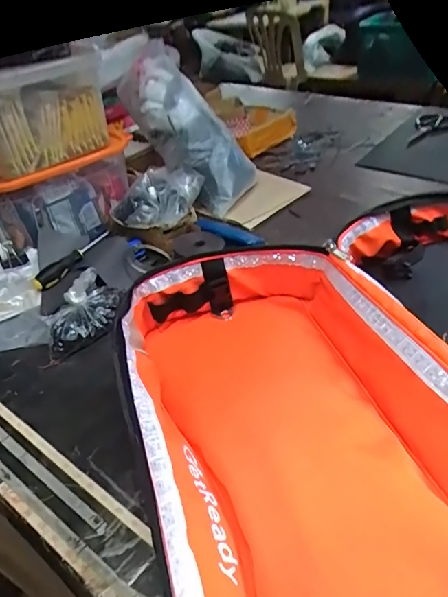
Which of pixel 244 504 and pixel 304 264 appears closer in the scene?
pixel 244 504

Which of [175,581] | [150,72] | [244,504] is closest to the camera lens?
[175,581]

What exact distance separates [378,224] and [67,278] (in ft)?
1.836

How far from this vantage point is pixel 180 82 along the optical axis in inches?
38.84

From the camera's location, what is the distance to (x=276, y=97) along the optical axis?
1.648 m

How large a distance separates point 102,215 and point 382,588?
0.839 meters

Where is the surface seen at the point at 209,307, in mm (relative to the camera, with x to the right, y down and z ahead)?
(-24, 14, 732)

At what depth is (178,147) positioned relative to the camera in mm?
1006

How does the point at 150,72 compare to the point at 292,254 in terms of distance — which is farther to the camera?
the point at 150,72

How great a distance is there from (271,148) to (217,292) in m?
0.690

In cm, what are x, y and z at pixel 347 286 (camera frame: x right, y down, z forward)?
(17.5, -1.7, 64.8)

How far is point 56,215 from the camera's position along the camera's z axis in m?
0.928

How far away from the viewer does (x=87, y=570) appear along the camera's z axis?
47.0 cm

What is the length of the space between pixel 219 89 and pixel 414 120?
616 mm

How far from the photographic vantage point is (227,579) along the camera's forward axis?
39.3 centimetres

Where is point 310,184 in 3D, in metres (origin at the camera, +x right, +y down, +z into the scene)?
(0.209, -0.276, 1.110)

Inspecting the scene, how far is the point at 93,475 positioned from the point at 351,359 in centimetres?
37.0

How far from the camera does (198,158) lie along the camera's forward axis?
39.30 inches

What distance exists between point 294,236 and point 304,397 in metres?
0.435

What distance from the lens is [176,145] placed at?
100.4cm

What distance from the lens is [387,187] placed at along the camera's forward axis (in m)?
1.065

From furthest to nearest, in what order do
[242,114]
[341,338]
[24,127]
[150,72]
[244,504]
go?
[242,114]
[150,72]
[24,127]
[341,338]
[244,504]

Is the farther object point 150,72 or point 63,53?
point 150,72
